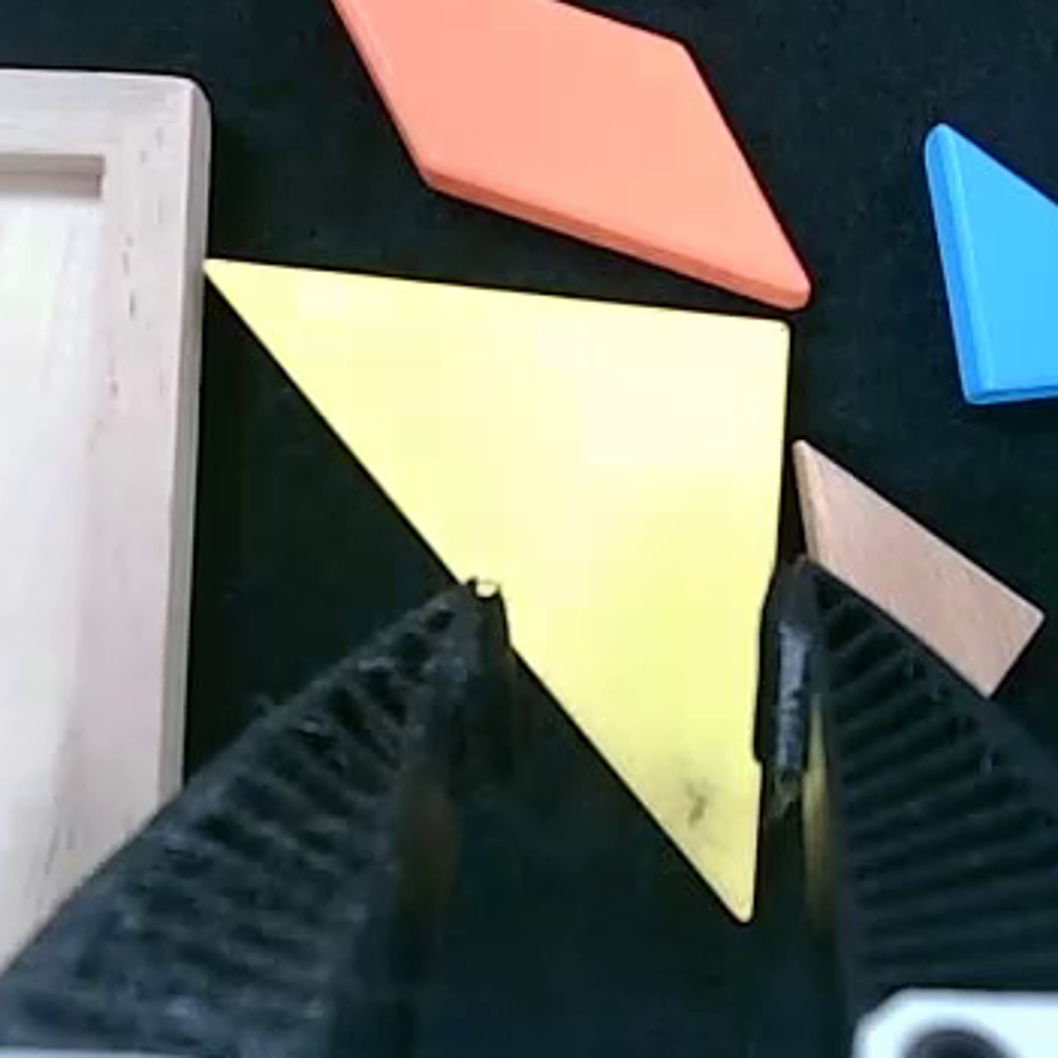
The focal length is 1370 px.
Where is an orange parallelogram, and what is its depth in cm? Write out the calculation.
Location: (553, 110)
Opposite edges: (516, 219), (590, 9)
Size in pixels = sqrt((590 - 516)**2 + (219 - 9)**2) = 223 px
True size ~ 2.8 cm
Depth = focal length * true size / size in pixels = 1370 * 2.8 / 223 = 17.2 cm
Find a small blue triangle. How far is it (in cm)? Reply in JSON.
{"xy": [1056, 296], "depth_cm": 16.4}
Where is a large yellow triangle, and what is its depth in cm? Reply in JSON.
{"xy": [580, 480], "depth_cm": 15.9}
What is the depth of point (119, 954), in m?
0.087
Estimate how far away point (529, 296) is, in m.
0.163
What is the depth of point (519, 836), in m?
0.159
